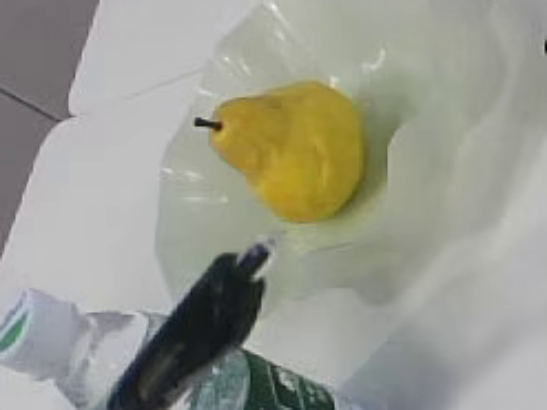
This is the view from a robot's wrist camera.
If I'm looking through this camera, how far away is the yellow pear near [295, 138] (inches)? 21.7
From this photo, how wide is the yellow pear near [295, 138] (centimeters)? 6.8
